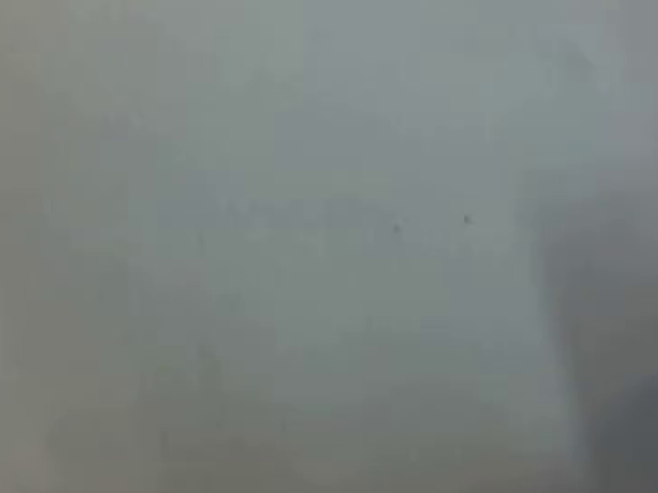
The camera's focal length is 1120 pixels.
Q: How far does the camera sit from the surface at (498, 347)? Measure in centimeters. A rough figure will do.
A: About 14 cm.
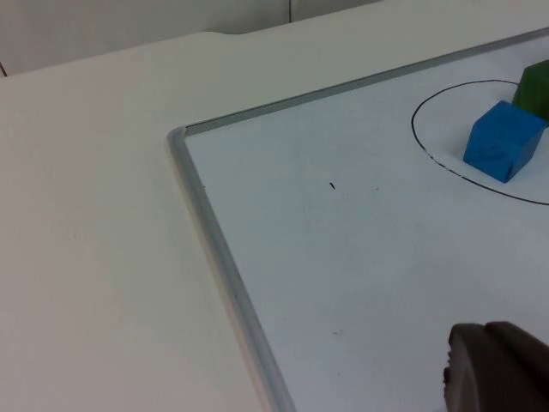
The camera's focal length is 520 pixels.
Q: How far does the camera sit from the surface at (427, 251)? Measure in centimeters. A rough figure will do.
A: About 47 cm.
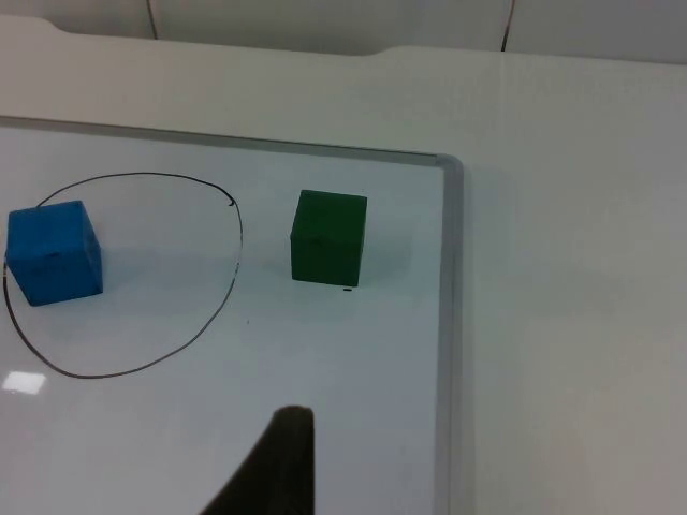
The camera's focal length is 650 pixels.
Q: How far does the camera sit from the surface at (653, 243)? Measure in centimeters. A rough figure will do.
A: About 51 cm.
